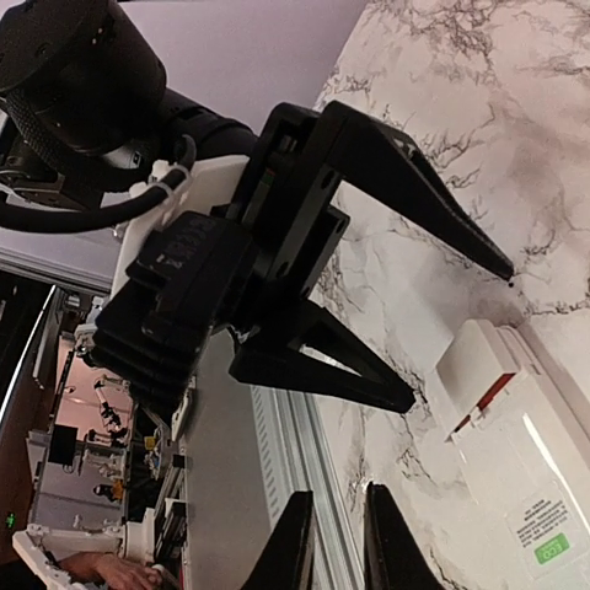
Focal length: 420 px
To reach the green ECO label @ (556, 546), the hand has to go right.
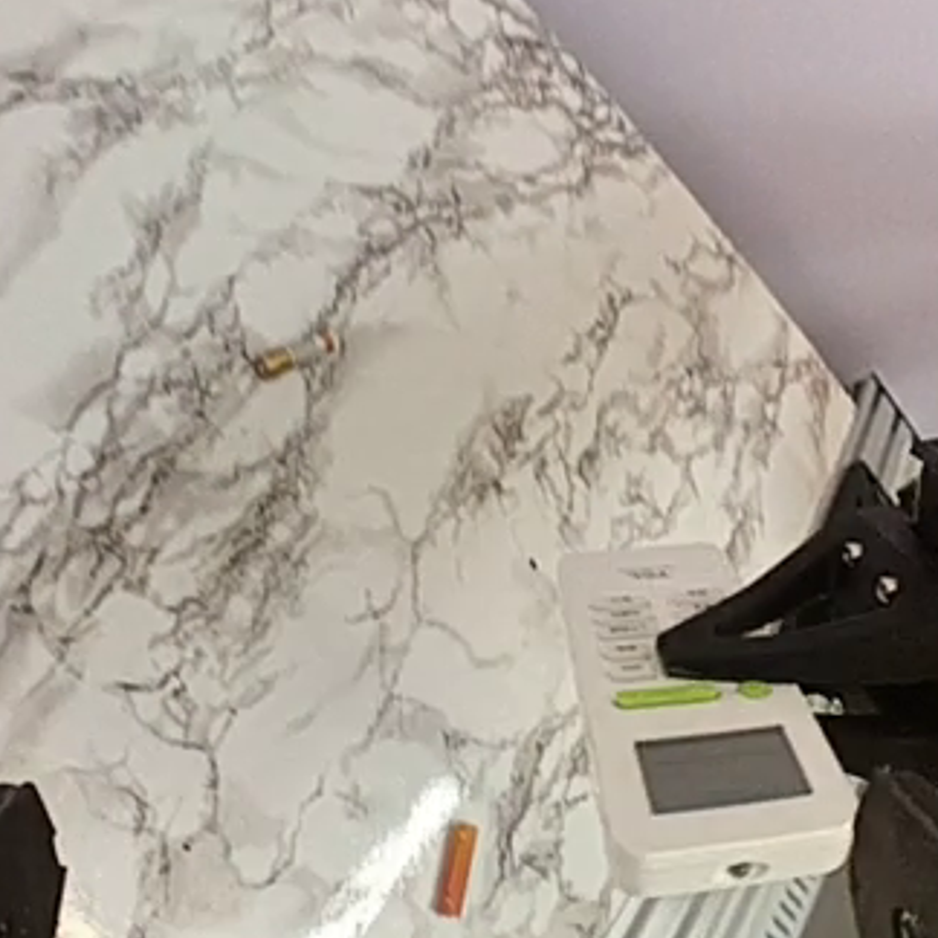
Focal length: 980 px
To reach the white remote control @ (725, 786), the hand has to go right.
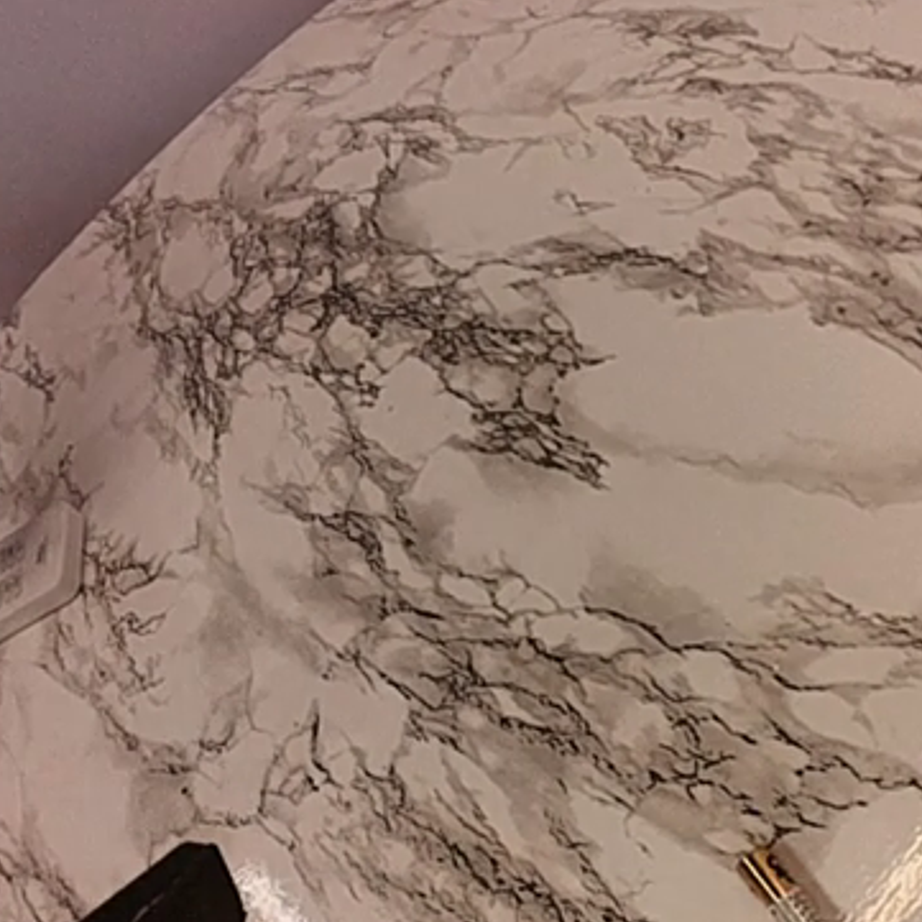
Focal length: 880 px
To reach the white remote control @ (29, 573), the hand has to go left.
